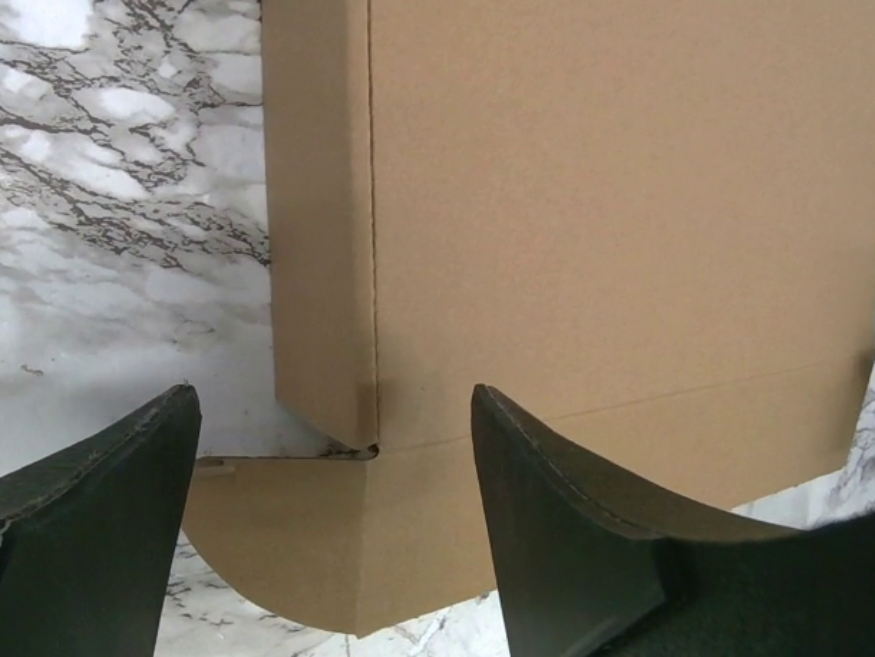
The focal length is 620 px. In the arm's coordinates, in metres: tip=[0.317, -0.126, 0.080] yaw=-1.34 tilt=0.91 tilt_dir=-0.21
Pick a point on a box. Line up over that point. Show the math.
Box: pixel (578, 141)
Where the gripper would land: (243, 363)
Error right in the picture ≈ 0.081 m
Error up in the picture ≈ 0.068 m
Picture right, in the arm's axes = (cos(yaw), sin(yaw)) = (cos(-1.34), sin(-1.34)) = (0.229, -0.973)
Picture up, in the arm's axes = (-sin(yaw), cos(yaw)) = (0.973, 0.229)
Move = error right · picture right + error up · picture up = 0.081 · (0.229, -0.973) + 0.068 · (0.973, 0.229) = (0.085, -0.063) m
New position = tip + move = (0.317, -0.126) + (0.085, -0.063) = (0.402, -0.189) m
Length of the move = √(0.085² + (-0.063)²) = 0.106 m
Lined up already (within 0.02 m)? 0.106 ≥ 0.02, so no
